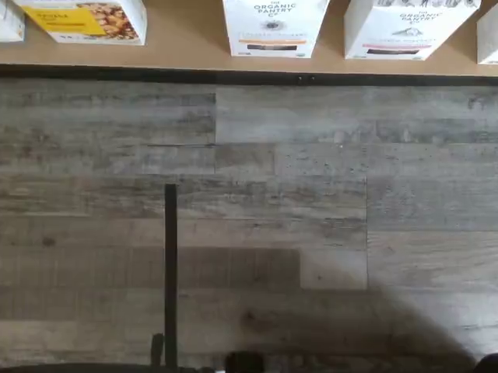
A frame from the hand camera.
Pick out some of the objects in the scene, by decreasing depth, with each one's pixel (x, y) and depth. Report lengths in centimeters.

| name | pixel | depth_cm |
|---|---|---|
| white food box | [110, 22] | 63.1 |
| white food box | [255, 28] | 60.2 |
| white food box | [404, 29] | 58.3 |

